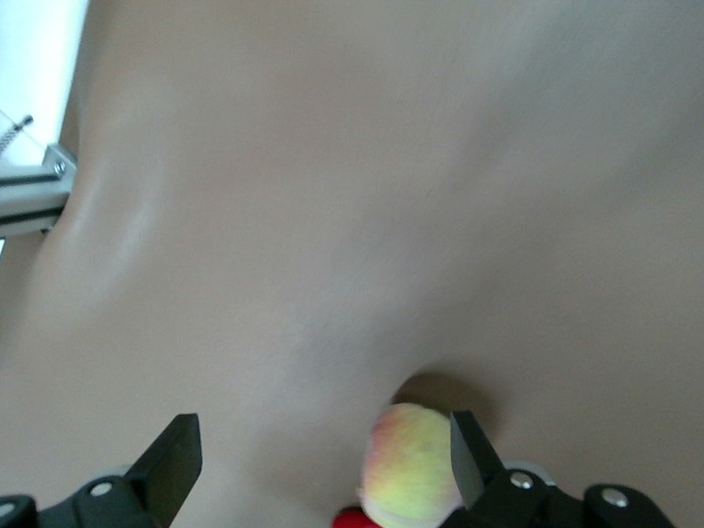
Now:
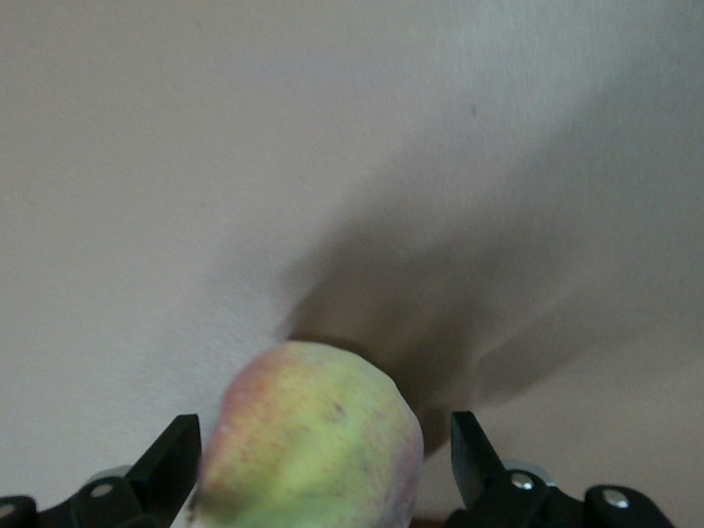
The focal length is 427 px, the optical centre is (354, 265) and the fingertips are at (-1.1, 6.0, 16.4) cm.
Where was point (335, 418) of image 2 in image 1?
[426, 449]
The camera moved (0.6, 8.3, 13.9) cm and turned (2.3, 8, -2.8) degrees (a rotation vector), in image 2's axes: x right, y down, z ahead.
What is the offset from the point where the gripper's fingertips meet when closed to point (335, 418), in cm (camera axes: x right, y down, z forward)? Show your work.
Same point in image 1: (426, 449)
Lens distortion: small
Without the rotation = (426, 449) rotated by (-2.3, -8, 2.8) degrees = (357, 469)
Parallax in y = 469 − 418 = 51 px
Pixels from centre = 469 − 265 = 204 px
Depth = (focal length × move down − pixels from centre × move ahead) / parallax = (427 × 8.3 − 204 × 13.9) / 51 = (3544.1 − 2835.6) / 51 = 708.5 / 51 = 13.9 cm
Right of the camera = (x − centre x) × depth / focal length = (335 − 354) × 13.9 / 427 = -0.6 cm
Down from the camera = (y − centre y) × depth / focal length = (418 − 265) × 13.9 / 427 = 5.0 cm
Offset = (right, down, depth) − fingertips = (-0.6, 5.0, 13.9) − (-1.1, 6.0, 16.4) = (0.5, -1.0, -2.5) cm
Between the fingers? maybe
